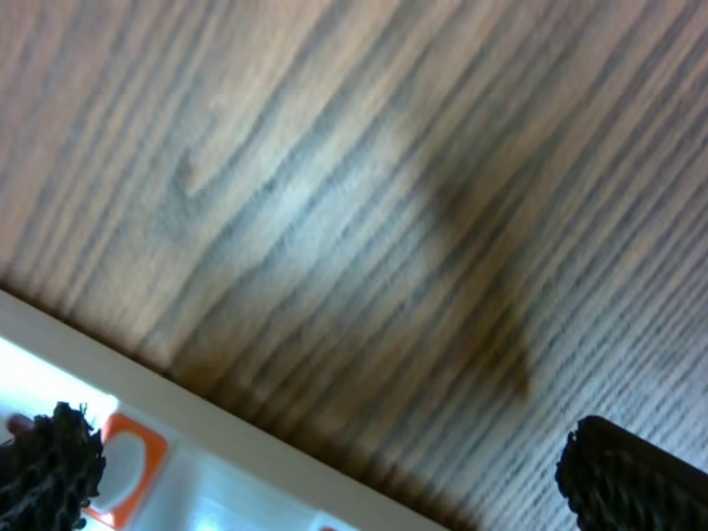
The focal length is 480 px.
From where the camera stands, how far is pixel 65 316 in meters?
0.126

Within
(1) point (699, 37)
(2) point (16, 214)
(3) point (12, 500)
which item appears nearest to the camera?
(3) point (12, 500)

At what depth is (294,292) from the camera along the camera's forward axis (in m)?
0.118

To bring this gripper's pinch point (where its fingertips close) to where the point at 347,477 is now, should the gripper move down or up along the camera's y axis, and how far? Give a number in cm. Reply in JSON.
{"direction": "down", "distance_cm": 1.8}

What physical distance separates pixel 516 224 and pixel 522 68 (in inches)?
1.34

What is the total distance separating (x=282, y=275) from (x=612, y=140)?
8.1 centimetres

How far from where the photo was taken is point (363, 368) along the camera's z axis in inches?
4.67

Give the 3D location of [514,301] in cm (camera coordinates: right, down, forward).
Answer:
(3.7, 0.8, 11.2)

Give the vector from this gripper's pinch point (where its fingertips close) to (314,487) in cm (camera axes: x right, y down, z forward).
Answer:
(-0.7, 1.7, 1.6)

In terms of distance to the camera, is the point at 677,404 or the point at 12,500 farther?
the point at 677,404

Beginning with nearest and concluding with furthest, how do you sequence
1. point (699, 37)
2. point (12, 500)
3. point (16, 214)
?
point (12, 500) < point (699, 37) < point (16, 214)

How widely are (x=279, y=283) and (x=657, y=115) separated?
9.2 centimetres

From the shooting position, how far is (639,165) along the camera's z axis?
0.344ft

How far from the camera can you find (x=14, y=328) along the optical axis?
11.0 cm

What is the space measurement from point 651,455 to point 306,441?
7.7 centimetres

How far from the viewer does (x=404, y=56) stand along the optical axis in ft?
0.351

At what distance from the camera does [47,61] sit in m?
0.117

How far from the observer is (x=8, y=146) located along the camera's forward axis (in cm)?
12.1

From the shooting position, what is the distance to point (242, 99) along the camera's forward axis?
0.369ft

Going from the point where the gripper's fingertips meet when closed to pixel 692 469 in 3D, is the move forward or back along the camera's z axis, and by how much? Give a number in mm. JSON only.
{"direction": "back", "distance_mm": 24}

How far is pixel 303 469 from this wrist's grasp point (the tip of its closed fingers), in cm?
2.6

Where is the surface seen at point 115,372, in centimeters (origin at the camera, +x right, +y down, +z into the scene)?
(-5.8, 2.6, 11.4)

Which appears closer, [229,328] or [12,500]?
[12,500]

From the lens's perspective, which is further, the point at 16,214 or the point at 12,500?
the point at 16,214

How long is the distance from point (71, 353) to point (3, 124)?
63mm

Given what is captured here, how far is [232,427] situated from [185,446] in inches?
0.52

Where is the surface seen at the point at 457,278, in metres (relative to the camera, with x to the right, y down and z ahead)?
(0.024, 0.003, 0.113)
